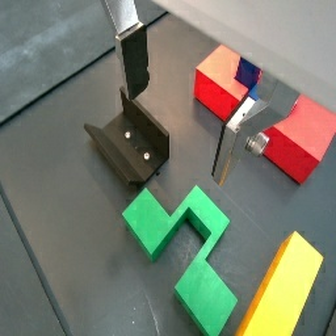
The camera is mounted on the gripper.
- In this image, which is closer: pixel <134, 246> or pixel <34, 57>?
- pixel <134, 246>
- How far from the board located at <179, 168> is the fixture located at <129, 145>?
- 9.5 cm
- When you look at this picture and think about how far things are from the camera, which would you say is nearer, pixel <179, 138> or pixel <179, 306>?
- pixel <179, 306>
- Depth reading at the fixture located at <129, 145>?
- 36.7 cm
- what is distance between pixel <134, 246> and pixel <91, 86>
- 29.0 cm
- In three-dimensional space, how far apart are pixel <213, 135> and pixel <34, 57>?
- 37.9 cm
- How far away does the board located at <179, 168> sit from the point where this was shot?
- 35.3 cm
